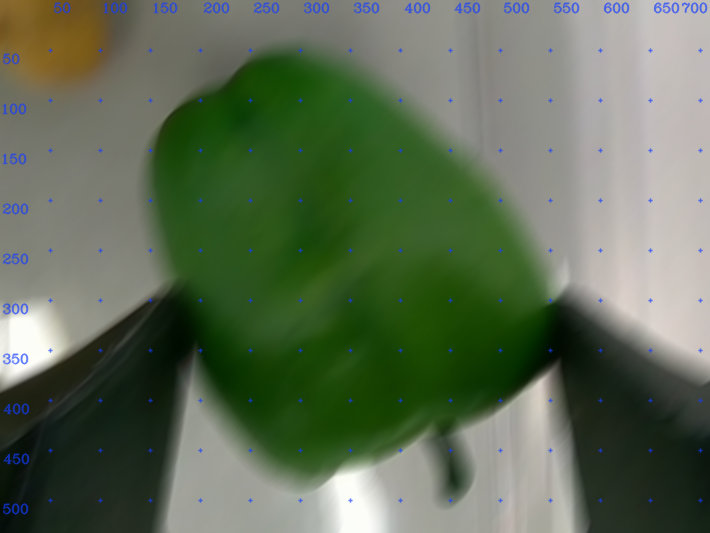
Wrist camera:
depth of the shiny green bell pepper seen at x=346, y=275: 133 millimetres
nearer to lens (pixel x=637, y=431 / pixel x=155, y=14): Pixel x=637, y=431
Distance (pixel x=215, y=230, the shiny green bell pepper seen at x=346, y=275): 30 millimetres
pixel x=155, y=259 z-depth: 212 millimetres
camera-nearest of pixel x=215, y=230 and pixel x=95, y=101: Pixel x=215, y=230
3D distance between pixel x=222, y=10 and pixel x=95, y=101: 43 millimetres
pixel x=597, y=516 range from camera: 121 millimetres
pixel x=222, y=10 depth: 208 millimetres
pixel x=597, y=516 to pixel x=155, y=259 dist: 137 millimetres
